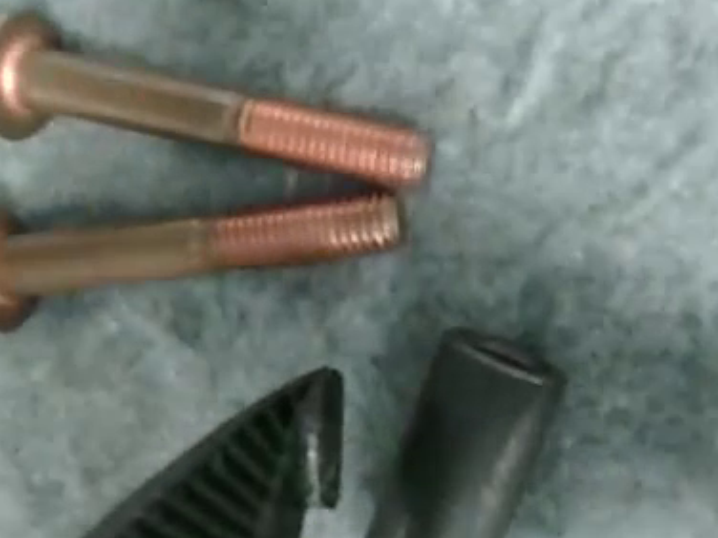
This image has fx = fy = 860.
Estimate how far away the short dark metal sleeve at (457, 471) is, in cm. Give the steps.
Real size ≈ 1.8 cm
Endpoints: (400, 449), (521, 496)
Apparent size = √((521 - 400)² + (496 - 449)²) = 130 px
Distance = focal length · real size / apparent size = 860 · 1.8 / 130 = 11.9 cm
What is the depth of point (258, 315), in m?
0.14
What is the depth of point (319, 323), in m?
0.13
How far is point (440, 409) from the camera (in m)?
0.12
